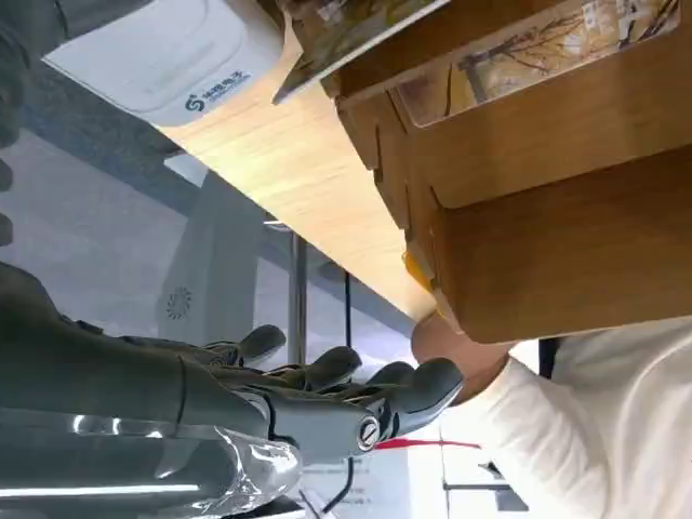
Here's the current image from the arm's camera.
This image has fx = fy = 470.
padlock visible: No
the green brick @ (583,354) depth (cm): No green brick in view
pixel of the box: (599,249)
